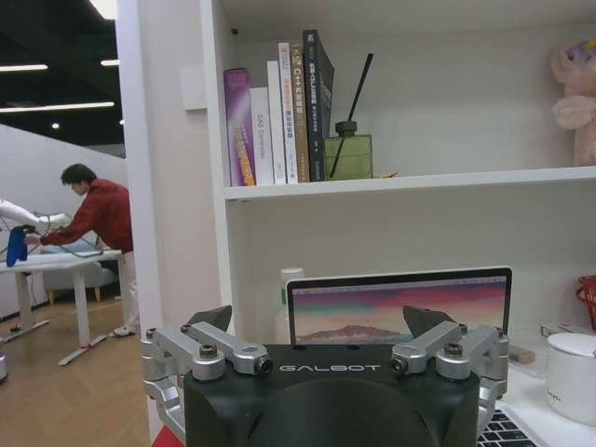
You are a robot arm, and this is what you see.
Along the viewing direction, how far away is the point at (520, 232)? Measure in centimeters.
The point at (520, 232) sits about 81.8 cm away.

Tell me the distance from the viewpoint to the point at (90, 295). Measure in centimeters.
Its depth is about 475.1 cm.

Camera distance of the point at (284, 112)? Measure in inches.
Maybe 24.3 in.

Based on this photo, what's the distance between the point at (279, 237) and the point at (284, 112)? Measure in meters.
Around 0.296 m.

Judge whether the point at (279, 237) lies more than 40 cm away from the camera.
Yep

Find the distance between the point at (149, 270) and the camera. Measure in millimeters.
Its depth is about 825 mm.

